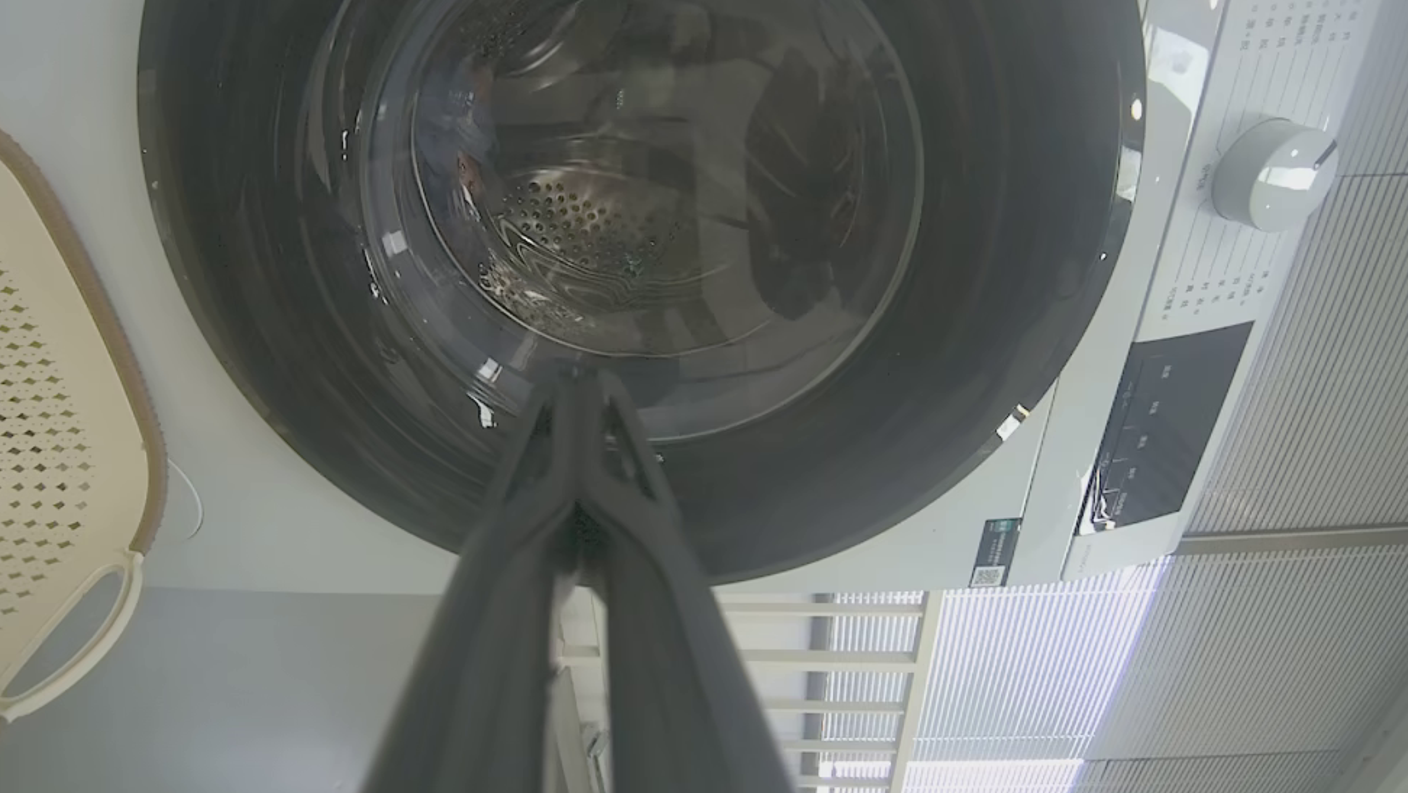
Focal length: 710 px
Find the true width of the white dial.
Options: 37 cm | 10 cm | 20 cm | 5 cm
5 cm
